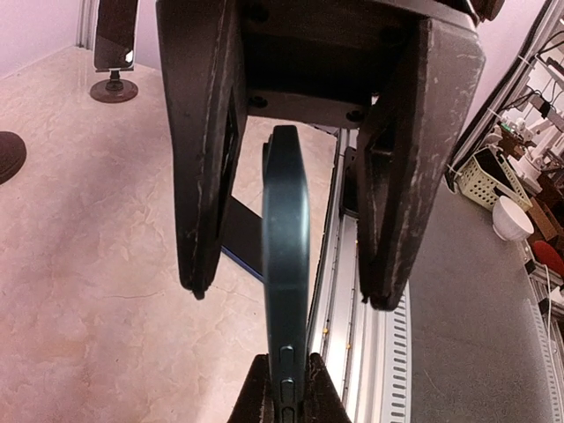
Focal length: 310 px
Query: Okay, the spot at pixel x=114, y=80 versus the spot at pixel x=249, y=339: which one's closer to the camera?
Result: The spot at pixel x=249, y=339
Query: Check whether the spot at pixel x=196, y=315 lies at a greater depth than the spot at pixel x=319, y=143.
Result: No
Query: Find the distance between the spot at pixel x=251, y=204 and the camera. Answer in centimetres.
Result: 41.3 centimetres
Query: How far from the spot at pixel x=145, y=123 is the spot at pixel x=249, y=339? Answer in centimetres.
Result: 37.2 centimetres
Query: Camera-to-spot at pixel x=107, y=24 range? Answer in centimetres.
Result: 39.4 centimetres
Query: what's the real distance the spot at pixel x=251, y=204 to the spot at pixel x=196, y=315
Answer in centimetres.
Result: 17.7 centimetres
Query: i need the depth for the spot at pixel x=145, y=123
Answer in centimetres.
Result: 46.0 centimetres
